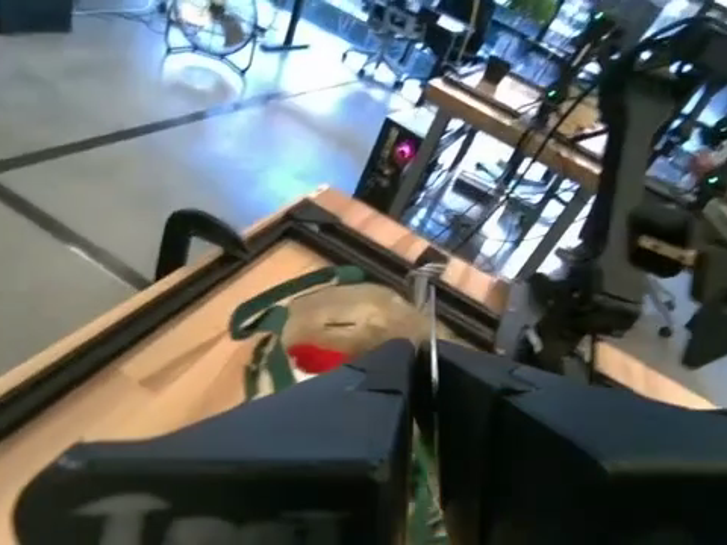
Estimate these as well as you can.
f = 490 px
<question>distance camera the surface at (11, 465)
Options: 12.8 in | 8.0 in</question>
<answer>12.8 in</answer>
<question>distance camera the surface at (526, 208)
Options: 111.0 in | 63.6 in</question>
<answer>111.0 in</answer>
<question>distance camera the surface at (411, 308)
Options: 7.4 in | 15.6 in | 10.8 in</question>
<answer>15.6 in</answer>
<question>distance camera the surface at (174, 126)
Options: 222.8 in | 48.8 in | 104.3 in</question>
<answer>104.3 in</answer>
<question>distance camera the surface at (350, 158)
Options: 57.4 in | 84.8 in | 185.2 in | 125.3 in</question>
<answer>125.3 in</answer>
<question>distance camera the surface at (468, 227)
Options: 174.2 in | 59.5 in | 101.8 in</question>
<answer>101.8 in</answer>
